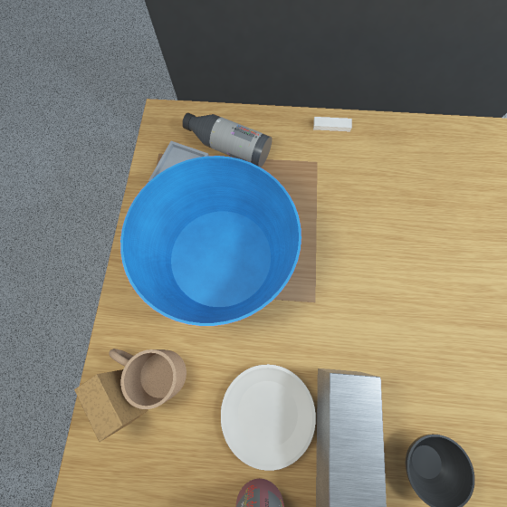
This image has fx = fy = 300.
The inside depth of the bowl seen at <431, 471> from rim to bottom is 3 cm.
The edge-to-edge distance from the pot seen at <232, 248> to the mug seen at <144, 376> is 6 cm.
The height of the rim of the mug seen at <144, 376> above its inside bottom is 6 cm.
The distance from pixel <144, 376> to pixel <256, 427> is 19 cm.
